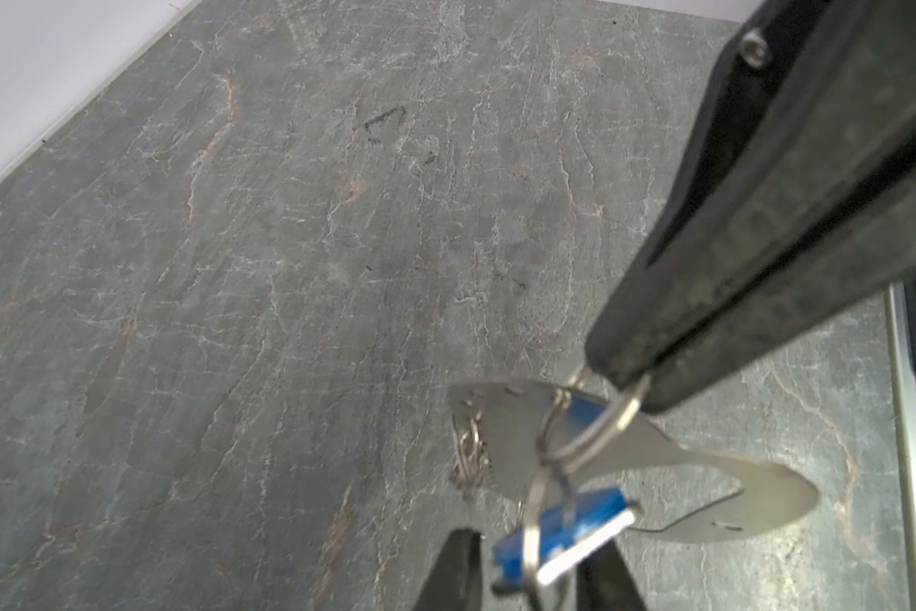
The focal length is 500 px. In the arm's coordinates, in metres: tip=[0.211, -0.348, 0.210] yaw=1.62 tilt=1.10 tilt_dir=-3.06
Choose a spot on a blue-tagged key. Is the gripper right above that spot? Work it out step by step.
Blue-tagged key: pixel (607, 514)
Spot straight below the gripper: (514, 562)
Offset right in the image ≈ 0.016 m
Offset up in the image ≈ 0.004 m
Image right, in the arm's axes = (cos(yaw), sin(yaw)) = (cos(1.62), sin(1.62)) = (-0.049, 0.999)
Image up, in the arm's axes = (-sin(yaw), cos(yaw)) = (-0.999, -0.049)
Move = offset right × image right + offset up × image up = 0.016 × (-0.049, 0.999) + 0.004 × (-0.999, -0.049) = (-0.005, 0.016) m
New position = tip + move = (0.211, -0.348) + (-0.005, 0.016) = (0.206, -0.332) m
Distance to move = √((-0.005)² + 0.016²) = 0.017 m
Lined up (within 0.02 m)? 0.017 < 0.02, so yes
